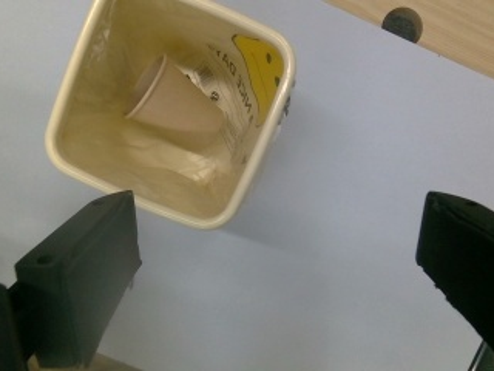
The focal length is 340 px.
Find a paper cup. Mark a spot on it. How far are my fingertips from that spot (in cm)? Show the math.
Where the fingertips would meet: pixel (273, 204), depth ~ 11.2 cm
Paper cup: pixel (170, 104), depth ~ 31.1 cm
Ahead = object depth - fingertip depth = 31.1 - 11.2 = 19.9 cm
Right of the fingertips ~ -7.9 cm
Down from the fingertips ~ -8.1 cm
Straight-line distance = sqrt(ahead**2 + right**2 + down**2) = sqrt(19.9**2 + (-7.9)**2 + (-8.1)**2) = 22.9 cm
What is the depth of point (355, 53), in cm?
38.9
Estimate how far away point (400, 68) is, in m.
0.391
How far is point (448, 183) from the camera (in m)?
0.405
